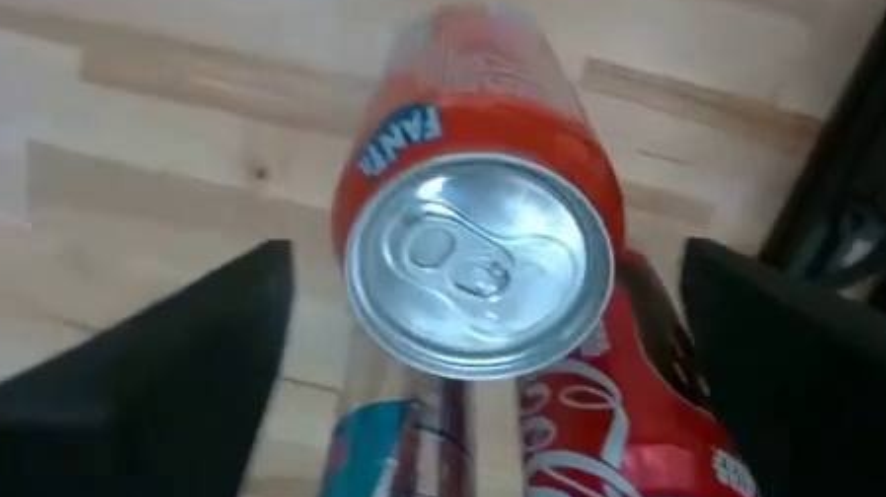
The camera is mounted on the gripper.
Leave the rightmost of the two items and take the other. Which one gets taken, the orange Fanta can at [482, 239] or the Coca-Cola can at [640, 425]? Return JSON.

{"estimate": "the orange Fanta can"}

If the picture loses rows of pixels from its bottom, does the Coca-Cola can at [640, 425] outlast the orange Fanta can at [482, 239]? Return JSON.

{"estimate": "no"}

After a left-right mirror of this image, would the Coca-Cola can at [640, 425] sit in the right or left half? Return JSON.

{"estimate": "left"}

Trimming the image from the top edge downward, which of the orange Fanta can at [482, 239] or the Coca-Cola can at [640, 425] stays visible longer? Return JSON.

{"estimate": "the Coca-Cola can"}

